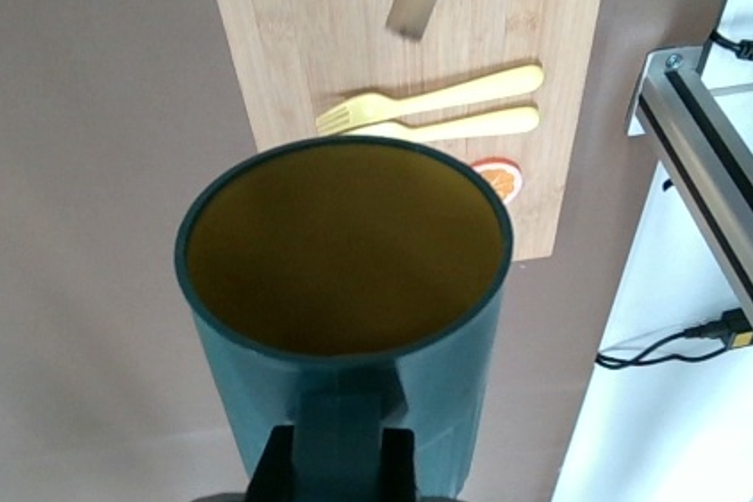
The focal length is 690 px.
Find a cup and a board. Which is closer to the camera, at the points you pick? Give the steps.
Cup: at (345, 261), depth ~ 22.1 cm
Board: at (304, 2), depth ~ 41.3 cm
Depths: 22.1 < 41.3
Closer: cup
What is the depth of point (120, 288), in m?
0.619
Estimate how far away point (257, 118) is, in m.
0.477
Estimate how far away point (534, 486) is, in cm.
116.0
